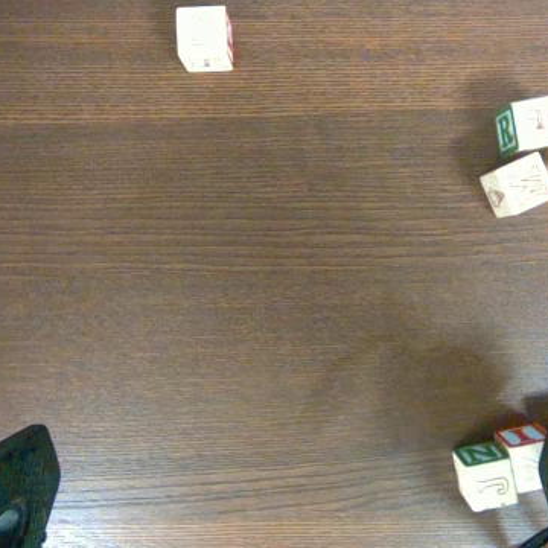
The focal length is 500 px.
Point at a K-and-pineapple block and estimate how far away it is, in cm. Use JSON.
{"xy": [486, 480], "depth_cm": 31.1}
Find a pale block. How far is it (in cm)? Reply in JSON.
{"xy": [522, 440], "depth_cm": 32.1}
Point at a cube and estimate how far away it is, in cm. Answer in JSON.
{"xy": [204, 32], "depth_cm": 30.2}
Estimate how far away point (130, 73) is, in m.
0.333
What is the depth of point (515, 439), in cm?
32.5
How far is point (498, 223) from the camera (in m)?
0.336
